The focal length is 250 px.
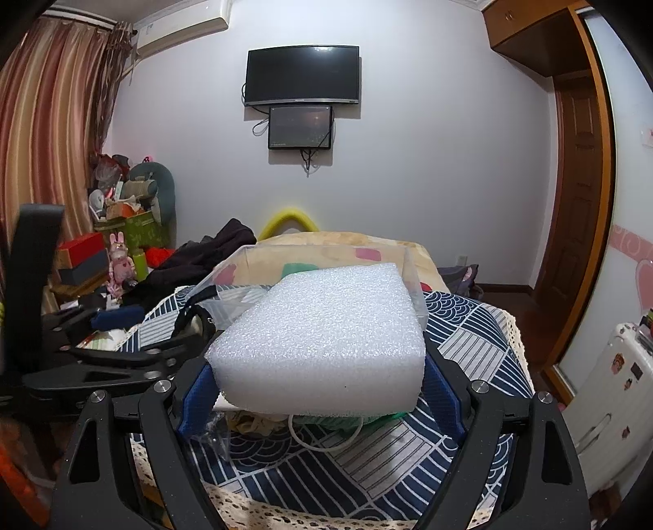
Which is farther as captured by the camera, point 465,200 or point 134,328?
point 465,200

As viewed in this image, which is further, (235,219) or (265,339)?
(235,219)

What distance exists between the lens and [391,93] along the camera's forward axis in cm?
126.2

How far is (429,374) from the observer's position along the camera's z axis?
0.08 metres

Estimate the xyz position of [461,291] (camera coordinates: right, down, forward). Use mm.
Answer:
(926, 132, 1450)

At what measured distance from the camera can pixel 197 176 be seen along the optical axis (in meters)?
1.54

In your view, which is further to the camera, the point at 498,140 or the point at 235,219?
the point at 498,140

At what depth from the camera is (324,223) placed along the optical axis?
164.0cm

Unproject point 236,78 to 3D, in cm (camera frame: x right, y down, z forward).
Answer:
(-54.9, -128.5, 126.0)

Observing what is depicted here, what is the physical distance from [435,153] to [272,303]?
1.68 metres

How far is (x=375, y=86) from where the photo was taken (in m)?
1.25

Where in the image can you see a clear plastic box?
(412, 281)

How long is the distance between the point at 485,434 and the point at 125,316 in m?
0.25

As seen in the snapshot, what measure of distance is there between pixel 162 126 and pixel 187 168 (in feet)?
1.44

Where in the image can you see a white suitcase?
[608, 412]

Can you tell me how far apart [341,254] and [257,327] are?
0.26m

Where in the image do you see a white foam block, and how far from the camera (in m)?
(323,338), 0.091 m

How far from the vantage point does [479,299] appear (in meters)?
1.51

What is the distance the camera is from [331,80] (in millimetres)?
1204

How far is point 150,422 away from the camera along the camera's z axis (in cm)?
5.1
